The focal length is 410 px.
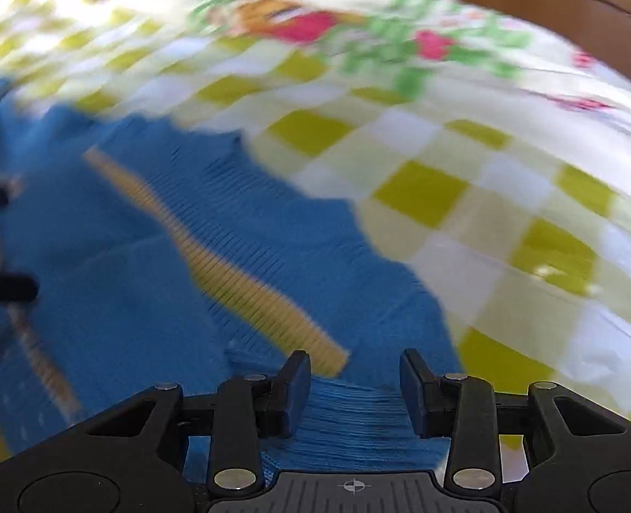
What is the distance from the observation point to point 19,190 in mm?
249

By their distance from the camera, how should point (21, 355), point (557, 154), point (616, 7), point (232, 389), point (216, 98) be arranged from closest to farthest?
point (232, 389) → point (21, 355) → point (557, 154) → point (216, 98) → point (616, 7)

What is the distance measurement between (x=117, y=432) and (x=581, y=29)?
2163 mm

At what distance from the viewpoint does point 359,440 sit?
0.517 feet

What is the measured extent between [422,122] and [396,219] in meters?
0.132

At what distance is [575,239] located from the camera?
0.821 ft

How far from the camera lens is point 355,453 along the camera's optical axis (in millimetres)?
154

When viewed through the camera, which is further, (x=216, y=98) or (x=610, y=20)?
(x=610, y=20)

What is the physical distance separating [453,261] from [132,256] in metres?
0.191

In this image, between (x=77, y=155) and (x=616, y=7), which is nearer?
(x=77, y=155)

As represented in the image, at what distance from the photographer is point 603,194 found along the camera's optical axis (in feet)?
0.942

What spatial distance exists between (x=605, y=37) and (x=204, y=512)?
2.164m

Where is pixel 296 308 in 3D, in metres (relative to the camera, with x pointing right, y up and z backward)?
(-0.010, -0.027, -0.209)

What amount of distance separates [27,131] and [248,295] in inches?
11.43

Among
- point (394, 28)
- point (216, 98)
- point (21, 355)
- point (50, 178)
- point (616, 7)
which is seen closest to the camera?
point (21, 355)

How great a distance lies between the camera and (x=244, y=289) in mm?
217

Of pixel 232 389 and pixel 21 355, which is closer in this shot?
pixel 232 389

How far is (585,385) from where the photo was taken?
0.174 meters

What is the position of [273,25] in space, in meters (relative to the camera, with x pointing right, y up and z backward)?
(-0.067, 0.329, -0.518)

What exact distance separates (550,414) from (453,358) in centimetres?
11.9

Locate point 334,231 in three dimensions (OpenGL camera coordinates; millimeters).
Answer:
(12, 15, -247)

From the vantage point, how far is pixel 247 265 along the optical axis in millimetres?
228

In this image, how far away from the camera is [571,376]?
0.589 ft
